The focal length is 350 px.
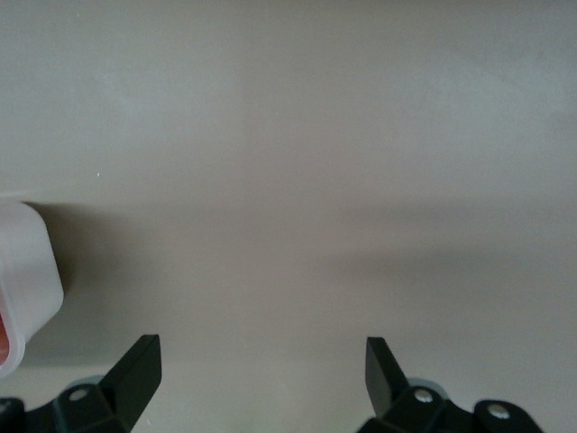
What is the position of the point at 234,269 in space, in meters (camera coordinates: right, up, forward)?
(-0.091, -0.083, 0.567)

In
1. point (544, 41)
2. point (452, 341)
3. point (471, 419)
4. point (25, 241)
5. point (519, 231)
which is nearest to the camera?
point (471, 419)

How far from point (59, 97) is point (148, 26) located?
167 mm

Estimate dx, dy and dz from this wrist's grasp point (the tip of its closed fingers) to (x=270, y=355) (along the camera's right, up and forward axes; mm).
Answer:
(-25, -180, 442)

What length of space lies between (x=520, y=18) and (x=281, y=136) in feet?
1.247

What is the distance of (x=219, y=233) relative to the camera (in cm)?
55.3

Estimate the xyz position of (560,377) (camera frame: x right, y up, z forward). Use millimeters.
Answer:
(491, -291, 631)

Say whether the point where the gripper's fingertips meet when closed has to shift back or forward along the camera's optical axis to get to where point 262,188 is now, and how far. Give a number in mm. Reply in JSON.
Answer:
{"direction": "forward", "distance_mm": 375}

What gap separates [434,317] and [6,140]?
2.401ft

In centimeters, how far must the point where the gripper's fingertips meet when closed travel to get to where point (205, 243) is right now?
41.3

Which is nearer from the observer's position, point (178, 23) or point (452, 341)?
point (178, 23)

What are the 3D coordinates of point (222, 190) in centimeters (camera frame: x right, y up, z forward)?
(-10.5, 4.2, 53.8)

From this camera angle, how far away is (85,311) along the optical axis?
0.578 m

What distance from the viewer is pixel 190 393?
24.38 inches

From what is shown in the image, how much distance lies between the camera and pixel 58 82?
0.496 metres

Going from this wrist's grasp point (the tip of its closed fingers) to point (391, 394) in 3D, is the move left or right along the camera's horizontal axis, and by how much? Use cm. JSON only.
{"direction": "right", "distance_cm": 4.4}

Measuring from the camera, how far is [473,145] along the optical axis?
53.2 cm

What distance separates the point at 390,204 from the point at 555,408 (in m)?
0.512

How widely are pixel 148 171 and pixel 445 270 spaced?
1.646 ft

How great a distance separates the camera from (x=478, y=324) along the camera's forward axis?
602mm

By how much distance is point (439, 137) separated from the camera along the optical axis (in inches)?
20.79

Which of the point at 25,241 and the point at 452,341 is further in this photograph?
the point at 452,341

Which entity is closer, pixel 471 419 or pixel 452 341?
pixel 471 419

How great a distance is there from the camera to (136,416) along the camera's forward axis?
0.143m

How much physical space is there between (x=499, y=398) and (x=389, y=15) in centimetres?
68.3

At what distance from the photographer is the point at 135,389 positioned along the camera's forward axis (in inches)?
4.91

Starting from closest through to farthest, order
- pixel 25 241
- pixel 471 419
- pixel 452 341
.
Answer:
1. pixel 471 419
2. pixel 25 241
3. pixel 452 341
